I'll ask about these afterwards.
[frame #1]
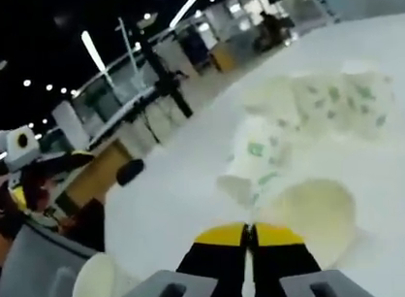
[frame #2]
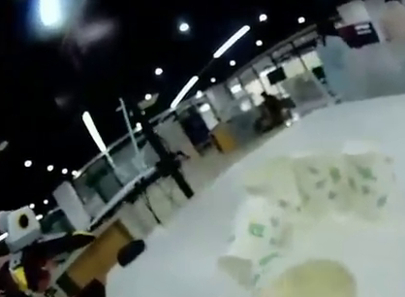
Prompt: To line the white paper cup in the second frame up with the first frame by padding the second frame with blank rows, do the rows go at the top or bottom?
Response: bottom

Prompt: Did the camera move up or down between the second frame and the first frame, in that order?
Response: down

